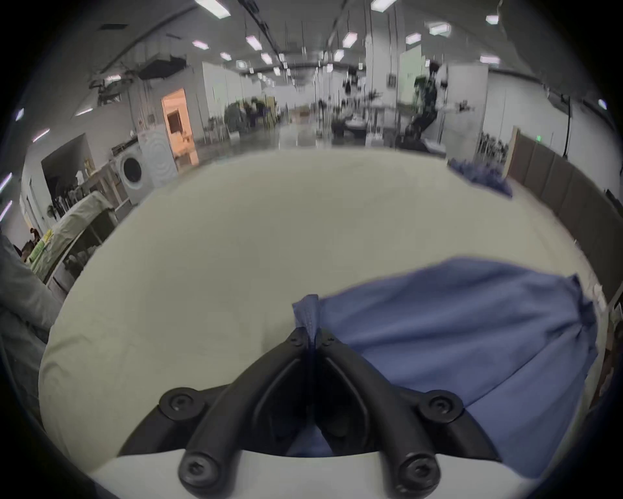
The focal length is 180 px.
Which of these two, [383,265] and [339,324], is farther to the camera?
[383,265]

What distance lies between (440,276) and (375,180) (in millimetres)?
333

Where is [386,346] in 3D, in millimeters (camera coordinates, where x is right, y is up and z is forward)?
(65, -82, 137)

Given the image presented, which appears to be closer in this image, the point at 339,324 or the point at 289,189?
the point at 339,324

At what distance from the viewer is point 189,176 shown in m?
0.569

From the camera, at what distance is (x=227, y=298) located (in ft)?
0.634

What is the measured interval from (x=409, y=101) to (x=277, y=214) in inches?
156.59

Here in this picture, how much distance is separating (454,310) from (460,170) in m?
0.689

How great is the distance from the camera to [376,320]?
0.502 feet

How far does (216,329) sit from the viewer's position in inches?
6.45

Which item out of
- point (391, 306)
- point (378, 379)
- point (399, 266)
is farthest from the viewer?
point (399, 266)

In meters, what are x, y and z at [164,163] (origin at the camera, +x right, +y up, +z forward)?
(-1.908, 1.122, 1.708)

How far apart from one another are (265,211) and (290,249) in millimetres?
117

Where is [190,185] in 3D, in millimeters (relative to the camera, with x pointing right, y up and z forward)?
(-391, 209, 491)

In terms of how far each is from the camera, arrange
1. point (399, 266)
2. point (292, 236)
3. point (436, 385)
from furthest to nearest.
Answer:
point (292, 236)
point (399, 266)
point (436, 385)

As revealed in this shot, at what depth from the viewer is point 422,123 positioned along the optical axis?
178.6 cm

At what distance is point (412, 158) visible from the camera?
66.1 centimetres

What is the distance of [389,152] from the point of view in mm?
701

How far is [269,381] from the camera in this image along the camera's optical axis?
63 mm

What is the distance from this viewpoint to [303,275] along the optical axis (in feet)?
0.710

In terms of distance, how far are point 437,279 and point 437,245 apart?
4.05 inches

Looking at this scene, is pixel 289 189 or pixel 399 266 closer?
pixel 399 266

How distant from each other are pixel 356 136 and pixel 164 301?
401.1 centimetres
